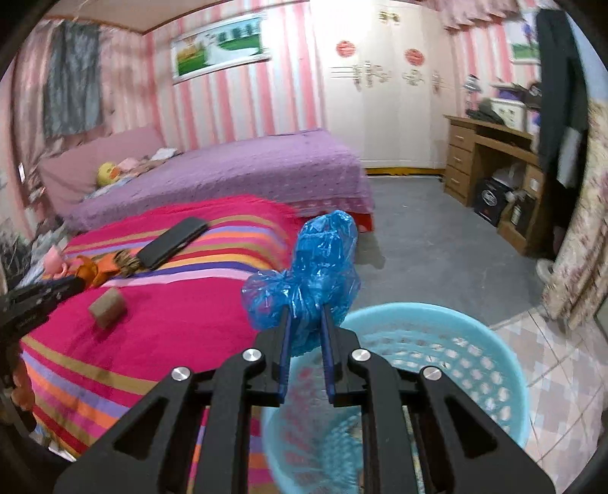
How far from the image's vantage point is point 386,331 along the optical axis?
25.3 centimetres

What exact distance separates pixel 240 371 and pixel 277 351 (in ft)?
0.059

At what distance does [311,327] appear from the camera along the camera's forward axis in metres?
0.119

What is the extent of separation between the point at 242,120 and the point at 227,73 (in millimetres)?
692

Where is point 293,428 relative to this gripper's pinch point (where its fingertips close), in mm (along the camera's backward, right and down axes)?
(-44, -12, 132)

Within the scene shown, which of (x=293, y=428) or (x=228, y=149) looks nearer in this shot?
(x=293, y=428)

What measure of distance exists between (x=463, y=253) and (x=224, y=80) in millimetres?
3077

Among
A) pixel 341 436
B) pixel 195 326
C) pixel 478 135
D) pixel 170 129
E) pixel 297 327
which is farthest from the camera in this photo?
pixel 170 129

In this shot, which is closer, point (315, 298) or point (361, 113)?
point (315, 298)

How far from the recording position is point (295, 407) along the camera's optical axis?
19.1 cm

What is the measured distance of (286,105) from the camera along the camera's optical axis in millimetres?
2490

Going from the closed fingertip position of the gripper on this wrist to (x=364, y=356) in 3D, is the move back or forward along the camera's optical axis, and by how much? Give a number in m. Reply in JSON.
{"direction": "back", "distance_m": 0.054}

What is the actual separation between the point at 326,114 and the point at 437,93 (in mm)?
1304

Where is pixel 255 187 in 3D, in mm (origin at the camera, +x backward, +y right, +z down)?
(-1029, -225, -283)

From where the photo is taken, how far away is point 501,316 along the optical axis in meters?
0.705

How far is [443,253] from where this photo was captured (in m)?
1.125

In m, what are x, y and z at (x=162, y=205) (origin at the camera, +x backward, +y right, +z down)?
(-1.045, -0.741, -0.230)

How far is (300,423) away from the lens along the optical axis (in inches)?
7.51

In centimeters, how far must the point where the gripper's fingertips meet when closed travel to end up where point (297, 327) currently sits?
1.3

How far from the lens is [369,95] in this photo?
6.283 feet

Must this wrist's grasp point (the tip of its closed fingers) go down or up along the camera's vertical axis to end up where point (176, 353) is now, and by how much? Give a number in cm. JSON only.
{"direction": "down", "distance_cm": 7.3}

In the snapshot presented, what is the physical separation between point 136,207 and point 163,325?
3.793ft

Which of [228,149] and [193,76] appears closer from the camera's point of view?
[228,149]

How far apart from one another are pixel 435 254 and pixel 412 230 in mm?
283

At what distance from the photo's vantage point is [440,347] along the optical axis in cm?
23.5

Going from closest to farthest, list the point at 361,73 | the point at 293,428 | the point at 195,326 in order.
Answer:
the point at 293,428 → the point at 195,326 → the point at 361,73

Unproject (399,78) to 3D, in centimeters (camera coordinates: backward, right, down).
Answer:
(-178.6, 96.4, -175.9)
